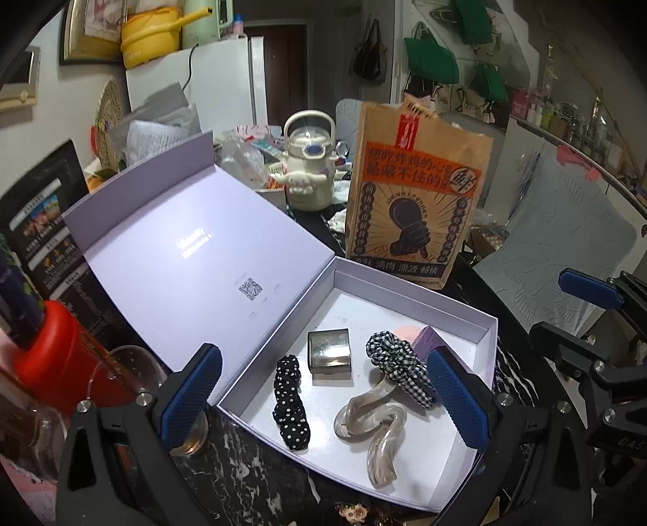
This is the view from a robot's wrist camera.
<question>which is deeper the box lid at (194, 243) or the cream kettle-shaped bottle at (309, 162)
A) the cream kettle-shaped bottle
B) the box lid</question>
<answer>A)</answer>
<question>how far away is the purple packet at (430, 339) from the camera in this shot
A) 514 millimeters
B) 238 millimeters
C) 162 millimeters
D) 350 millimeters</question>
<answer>B)</answer>
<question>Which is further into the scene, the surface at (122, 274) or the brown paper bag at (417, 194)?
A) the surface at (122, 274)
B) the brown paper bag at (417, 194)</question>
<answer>B)</answer>
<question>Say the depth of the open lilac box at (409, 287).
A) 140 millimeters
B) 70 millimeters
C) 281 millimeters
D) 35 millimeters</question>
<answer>C)</answer>
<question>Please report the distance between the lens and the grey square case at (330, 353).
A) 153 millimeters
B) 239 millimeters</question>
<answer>B)</answer>
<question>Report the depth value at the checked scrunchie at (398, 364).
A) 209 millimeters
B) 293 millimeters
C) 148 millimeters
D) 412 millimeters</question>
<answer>A)</answer>
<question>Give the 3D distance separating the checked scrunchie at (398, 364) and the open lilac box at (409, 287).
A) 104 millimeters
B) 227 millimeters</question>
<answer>A)</answer>
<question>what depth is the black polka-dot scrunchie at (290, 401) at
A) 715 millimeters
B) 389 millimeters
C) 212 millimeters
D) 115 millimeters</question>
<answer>C)</answer>
